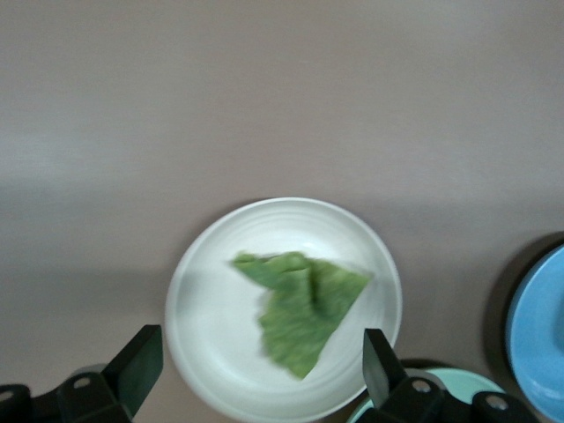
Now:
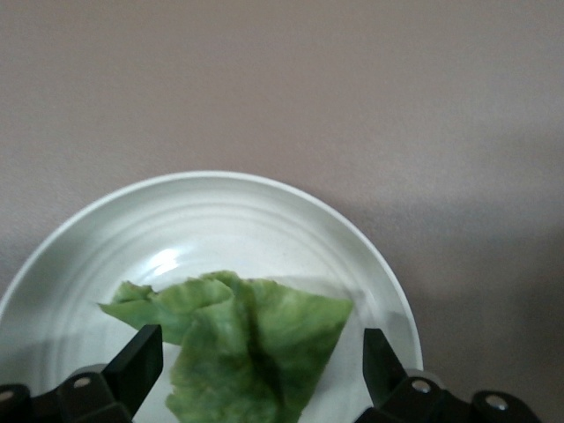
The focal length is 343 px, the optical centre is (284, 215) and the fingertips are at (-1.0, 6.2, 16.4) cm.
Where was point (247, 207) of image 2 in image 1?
[316, 217]
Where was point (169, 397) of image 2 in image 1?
[262, 316]
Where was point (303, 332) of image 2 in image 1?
[342, 291]
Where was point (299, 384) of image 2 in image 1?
[334, 317]
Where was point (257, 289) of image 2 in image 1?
[319, 264]
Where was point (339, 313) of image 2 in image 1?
[361, 283]
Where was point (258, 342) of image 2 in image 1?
[316, 292]
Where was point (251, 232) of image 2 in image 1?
[317, 231]
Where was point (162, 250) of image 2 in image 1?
[264, 235]
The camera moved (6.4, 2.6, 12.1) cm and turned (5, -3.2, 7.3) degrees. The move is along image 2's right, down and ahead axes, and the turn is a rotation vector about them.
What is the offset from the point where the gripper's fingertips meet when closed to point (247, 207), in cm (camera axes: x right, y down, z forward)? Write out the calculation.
Same point in image 1: (316, 217)
Lens distortion: small
Without the rotation = (316, 217) rotated by (-5, 3.2, -7.3) degrees = (337, 242)
Shift in x = 337 - 247 = 90 px
Pixels from centre = 337 - 284 = 53 px
Depth = (focal length · move right - pixels from centre · move ahead) / shift = (343 · 6.4 - 53 · 12.1) / 90 = (2195.2 - 641.3) / 90 = 1553.9 / 90 = 17.3 cm
Right of the camera = (x - centre x) · depth / focal length = (247 - 284) · 17.3 / 343 = -1.9 cm
Down from the camera = (y - centre y) · depth / focal length = (207 - 215) · 17.3 / 343 = -0.4 cm
From the fingertips = (right, down, depth) - fingertips = (-1.9, -0.4, 17.3) - (-1.0, 6.2, 16.4) = (-0.9, -6.6, 0.9) cm
If I closed now, would that point be between the fingertips? no
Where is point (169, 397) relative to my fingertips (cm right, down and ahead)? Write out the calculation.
Same point in image 1: (262, 316)
Lens distortion: small
Without the rotation = (262, 316) rotated by (-5, 3.2, -7.3) degrees = (296, 350)
Shift in x = 296 - 169 = 127 px
Pixels from centre = 296 - 284 = 12 px
Depth = (focal length · move right - pixels from centre · move ahead) / shift = (343 · 6.4 - 12 · 12.1) / 127 = (2195.2 - 145.2) / 127 = 2050 / 127 = 16.1 cm
Right of the camera = (x - centre x) · depth / focal length = (169 - 284) · 16.1 / 343 = -5.4 cm
Down from the camera = (y - centre y) · depth / focal length = (397 - 215) · 16.1 / 343 = 8.5 cm
From the fingertips = (right, down, depth) - fingertips = (-5.4, 8.5, 16.1) - (-1.0, 6.2, 16.4) = (-4.4, 2.3, -0.3) cm
If I closed now, would that point be between the fingertips? no
